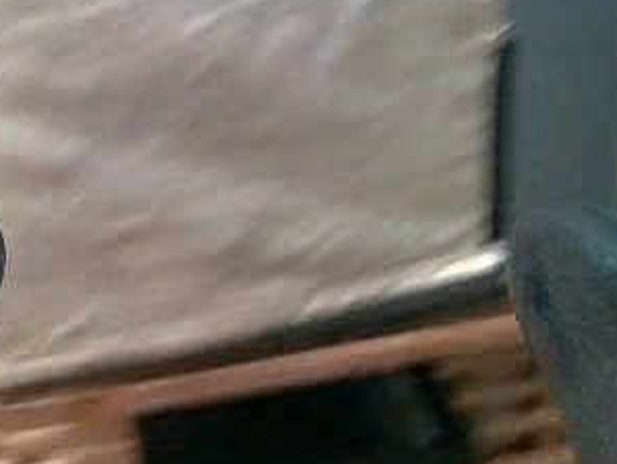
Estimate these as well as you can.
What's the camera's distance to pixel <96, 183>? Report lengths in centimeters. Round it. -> 41cm
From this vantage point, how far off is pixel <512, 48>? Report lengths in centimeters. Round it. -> 45cm
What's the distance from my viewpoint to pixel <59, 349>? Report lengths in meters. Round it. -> 0.44m
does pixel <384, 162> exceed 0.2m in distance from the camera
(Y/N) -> Y
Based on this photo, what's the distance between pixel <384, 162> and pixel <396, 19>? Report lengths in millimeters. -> 74mm
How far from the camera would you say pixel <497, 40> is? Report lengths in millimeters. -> 443mm
